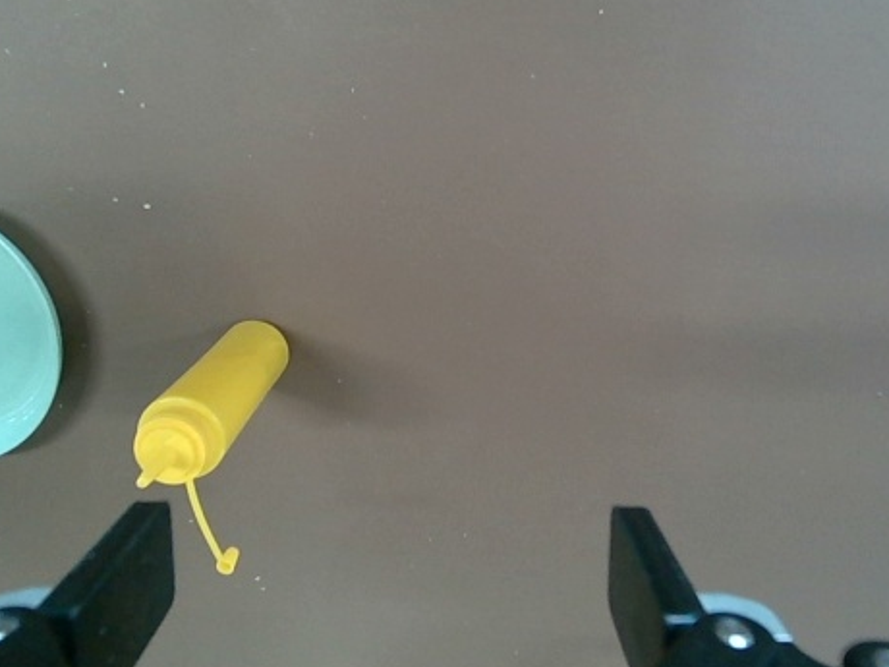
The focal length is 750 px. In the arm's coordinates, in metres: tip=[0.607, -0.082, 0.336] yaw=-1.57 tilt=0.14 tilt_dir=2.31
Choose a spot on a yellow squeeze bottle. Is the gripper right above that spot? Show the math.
Yellow squeeze bottle: pixel (192, 426)
Spot straight below the gripper: (478, 236)
Offset right in the picture: about -0.141 m
Offset up in the picture: about -0.075 m
Picture right, in the arm's axes = (cos(yaw), sin(yaw)) = (cos(-1.57), sin(-1.57)) = (0.001, -1.000)
Picture up, in the arm's axes = (-sin(yaw), cos(yaw)) = (1.000, 0.001)
Move = offset right * picture right + offset up * picture up = -0.141 * (0.001, -1.000) + (-0.075) * (1.000, 0.001) = (-0.075, 0.141) m
New position = tip + move = (0.607, -0.082) + (-0.075, 0.141) = (0.532, 0.059) m
Distance to move = sqrt((-0.075)^2 + 0.141^2) = 0.160 m
Lined up (within 0.02 m)? 0.160 >= 0.02, so no
